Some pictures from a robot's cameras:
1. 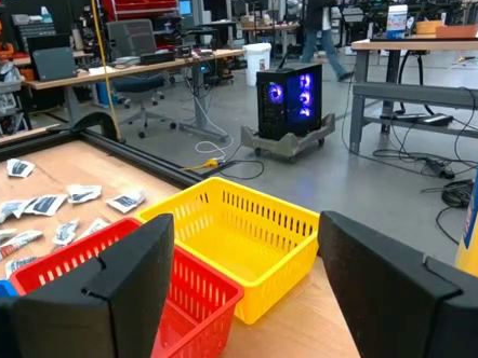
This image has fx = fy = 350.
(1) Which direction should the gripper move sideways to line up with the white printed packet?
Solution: Left.
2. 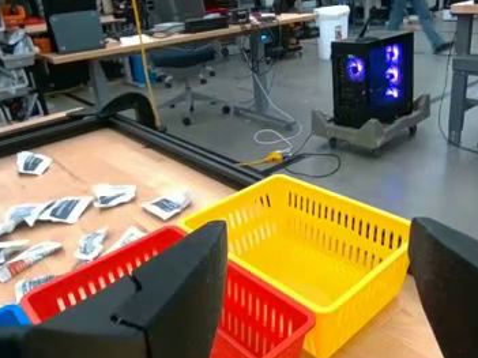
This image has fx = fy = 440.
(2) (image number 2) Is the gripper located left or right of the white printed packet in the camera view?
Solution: Right.
